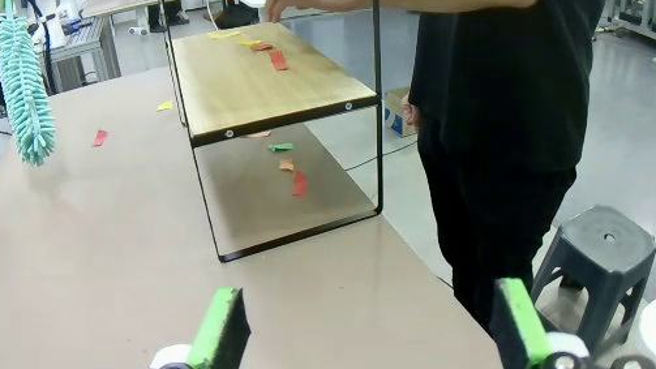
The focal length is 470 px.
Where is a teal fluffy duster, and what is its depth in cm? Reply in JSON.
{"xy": [25, 95], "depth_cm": 64.5}
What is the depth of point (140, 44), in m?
3.837
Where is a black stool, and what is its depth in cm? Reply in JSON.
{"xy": [605, 245], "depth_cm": 106.9}
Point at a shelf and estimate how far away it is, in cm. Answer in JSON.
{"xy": [269, 89], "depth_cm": 53.6}
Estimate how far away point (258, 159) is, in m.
0.721
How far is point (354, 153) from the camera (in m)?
2.349
